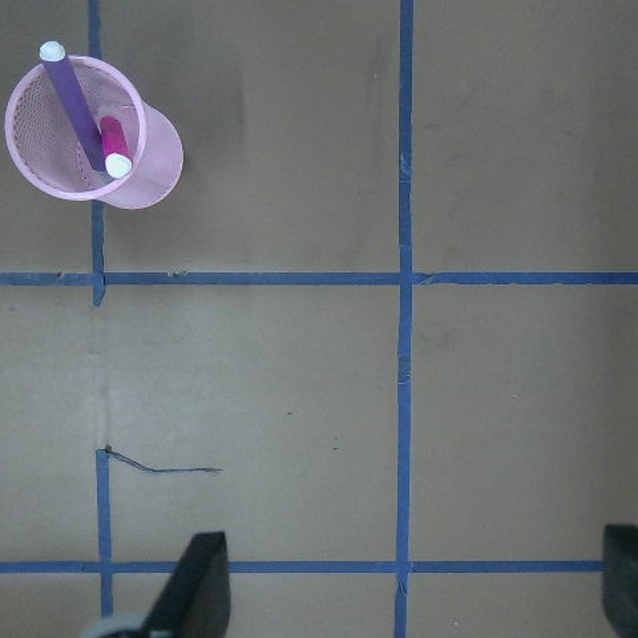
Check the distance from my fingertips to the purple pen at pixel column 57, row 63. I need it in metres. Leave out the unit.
0.329
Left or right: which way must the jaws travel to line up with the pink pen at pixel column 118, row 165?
left
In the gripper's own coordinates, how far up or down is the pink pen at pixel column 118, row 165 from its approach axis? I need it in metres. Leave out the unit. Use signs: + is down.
-0.129
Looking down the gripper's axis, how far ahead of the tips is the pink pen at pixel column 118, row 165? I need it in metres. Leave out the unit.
0.248
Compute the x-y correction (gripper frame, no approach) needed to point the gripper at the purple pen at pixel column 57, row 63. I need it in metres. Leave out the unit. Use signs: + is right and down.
(-0.185, -0.179)
